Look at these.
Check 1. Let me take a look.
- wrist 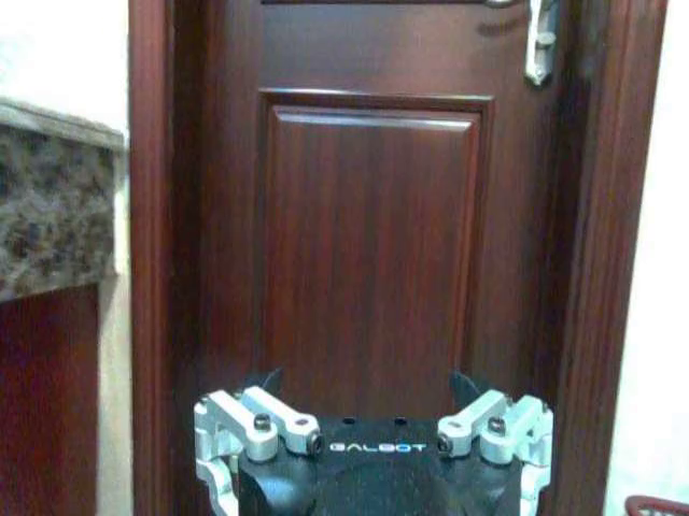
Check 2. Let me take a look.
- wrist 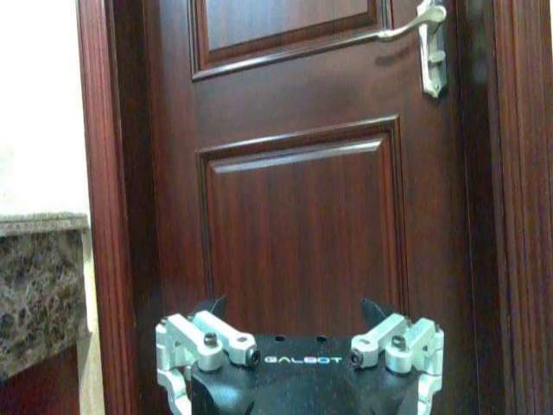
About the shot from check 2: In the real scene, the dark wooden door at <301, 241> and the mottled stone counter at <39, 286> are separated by 49.5 cm, point to point.
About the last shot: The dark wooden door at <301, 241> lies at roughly 60.2 cm from the camera.
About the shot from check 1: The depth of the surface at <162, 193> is 61.1 cm.
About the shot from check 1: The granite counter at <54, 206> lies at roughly 51.1 cm from the camera.
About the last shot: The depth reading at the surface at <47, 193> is 59.7 cm.
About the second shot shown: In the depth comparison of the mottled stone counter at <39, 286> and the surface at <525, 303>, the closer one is the surface at <525, 303>.
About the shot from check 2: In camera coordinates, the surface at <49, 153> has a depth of 59.9 cm.
